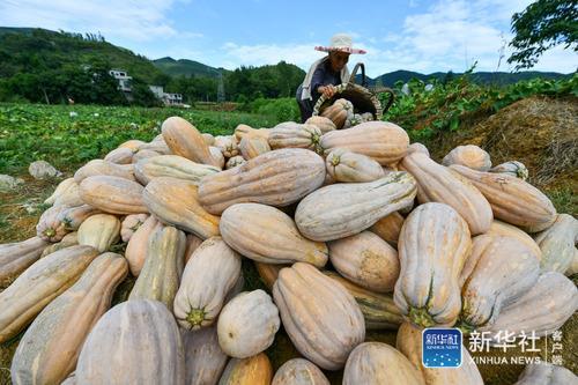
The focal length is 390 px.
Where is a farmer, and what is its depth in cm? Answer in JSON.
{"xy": [325, 74], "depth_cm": 294.3}
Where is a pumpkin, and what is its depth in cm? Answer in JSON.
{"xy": [264, 180], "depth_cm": 127.3}
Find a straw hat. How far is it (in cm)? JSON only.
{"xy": [340, 44], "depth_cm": 275.4}
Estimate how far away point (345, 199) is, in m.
1.204
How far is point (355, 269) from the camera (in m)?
1.181
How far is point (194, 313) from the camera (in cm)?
111.0
